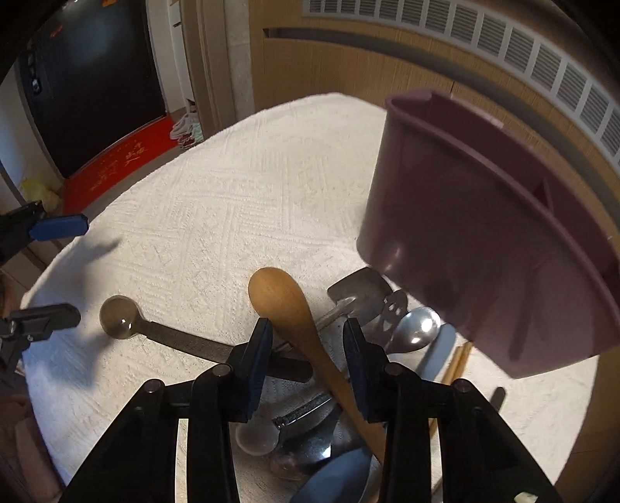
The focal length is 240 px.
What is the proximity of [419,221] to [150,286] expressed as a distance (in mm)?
198

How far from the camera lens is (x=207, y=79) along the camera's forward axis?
16.93 inches

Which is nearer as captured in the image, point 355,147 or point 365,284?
point 365,284

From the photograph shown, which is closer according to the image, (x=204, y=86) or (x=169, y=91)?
(x=204, y=86)

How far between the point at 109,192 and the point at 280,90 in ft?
4.14

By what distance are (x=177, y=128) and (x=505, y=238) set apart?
1.67m

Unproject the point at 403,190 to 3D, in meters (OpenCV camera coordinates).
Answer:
(0.052, -0.039, 0.119)

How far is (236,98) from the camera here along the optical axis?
0.52 metres

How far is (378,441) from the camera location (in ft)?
0.33

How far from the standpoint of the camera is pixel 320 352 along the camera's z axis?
0.13 meters

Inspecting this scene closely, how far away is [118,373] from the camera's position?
0.12m

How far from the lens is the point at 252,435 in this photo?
0.11 metres

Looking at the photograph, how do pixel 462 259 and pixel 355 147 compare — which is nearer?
pixel 462 259

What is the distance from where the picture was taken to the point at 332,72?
1.125ft

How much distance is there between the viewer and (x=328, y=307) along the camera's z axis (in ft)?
0.52

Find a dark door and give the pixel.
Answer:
(89, 77)

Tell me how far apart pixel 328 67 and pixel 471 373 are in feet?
1.66

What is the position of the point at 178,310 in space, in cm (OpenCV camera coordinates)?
(-9.4, 3.4, 15.4)
